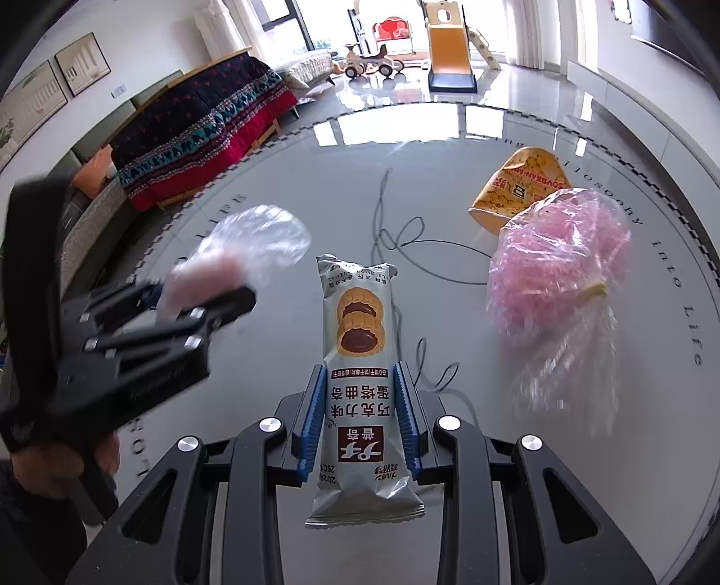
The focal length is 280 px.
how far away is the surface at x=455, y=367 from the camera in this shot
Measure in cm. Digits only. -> 15.0
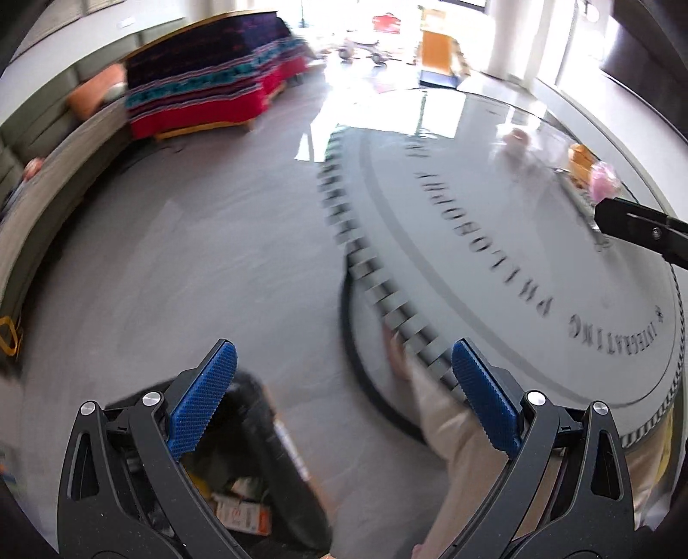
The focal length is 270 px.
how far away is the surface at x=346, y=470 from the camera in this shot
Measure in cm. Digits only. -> 45.5
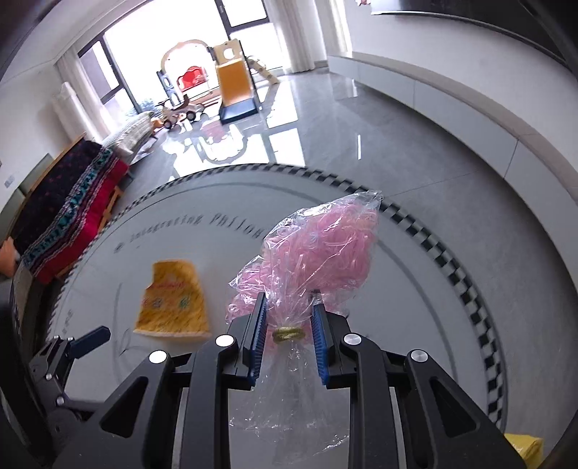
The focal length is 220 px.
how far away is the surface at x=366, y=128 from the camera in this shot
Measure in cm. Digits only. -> 122.0
